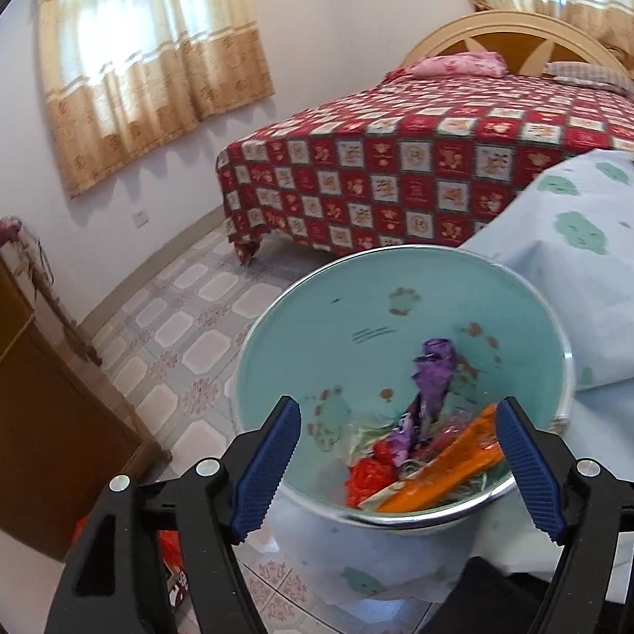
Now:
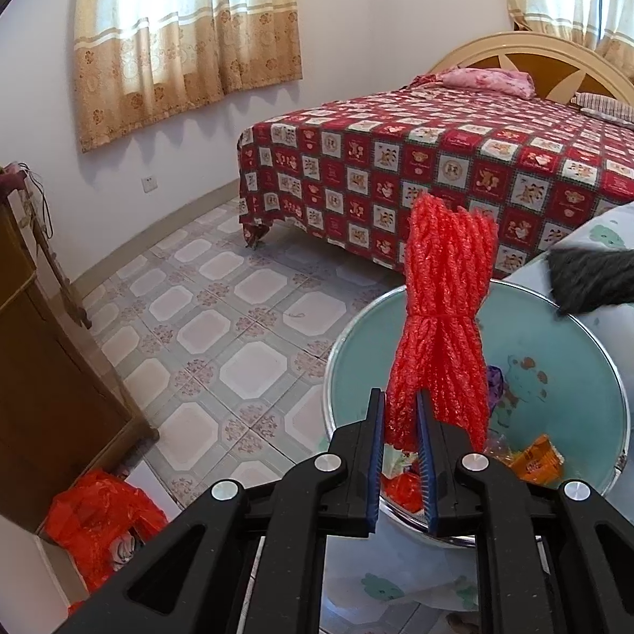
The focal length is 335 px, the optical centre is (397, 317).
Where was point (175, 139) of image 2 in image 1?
[159, 172]
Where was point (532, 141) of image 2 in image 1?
[491, 112]
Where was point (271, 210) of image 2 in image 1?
[257, 225]
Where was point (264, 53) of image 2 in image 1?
[232, 76]
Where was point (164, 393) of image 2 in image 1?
[174, 415]
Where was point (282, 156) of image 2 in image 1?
[257, 171]
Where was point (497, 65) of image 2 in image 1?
[465, 49]
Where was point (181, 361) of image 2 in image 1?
[187, 383]
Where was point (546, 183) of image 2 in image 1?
[508, 150]
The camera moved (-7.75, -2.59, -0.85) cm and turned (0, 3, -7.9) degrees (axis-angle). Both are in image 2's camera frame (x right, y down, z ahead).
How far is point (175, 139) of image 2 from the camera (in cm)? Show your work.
In image 1: (159, 172)
Lens distortion: too large to triangulate
Depth ≈ 138.2 cm
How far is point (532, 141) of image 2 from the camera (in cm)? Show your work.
In image 1: (491, 112)
Lens distortion: too large to triangulate
Depth ≈ 69.3 cm
